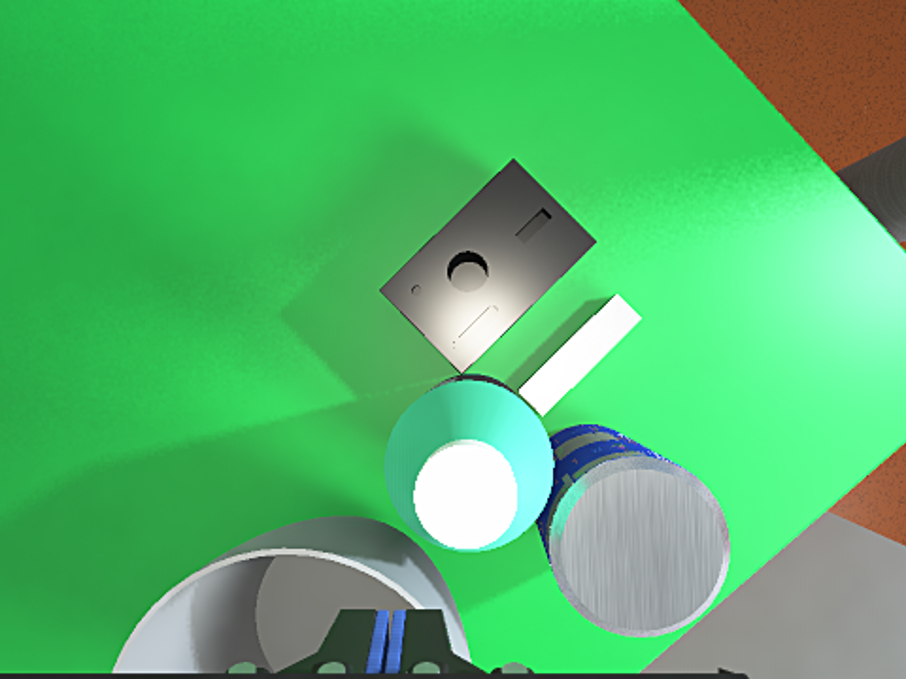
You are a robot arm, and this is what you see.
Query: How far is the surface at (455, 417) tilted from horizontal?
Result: 62 deg
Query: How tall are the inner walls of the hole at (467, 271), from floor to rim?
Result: 1.5 inches
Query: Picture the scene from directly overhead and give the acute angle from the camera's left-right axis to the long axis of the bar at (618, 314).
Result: 45 deg
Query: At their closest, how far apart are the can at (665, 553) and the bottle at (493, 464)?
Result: 0.2 inches
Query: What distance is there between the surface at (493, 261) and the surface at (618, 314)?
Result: 3.0 inches
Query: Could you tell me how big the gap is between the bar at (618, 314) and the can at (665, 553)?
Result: 0.5 inches
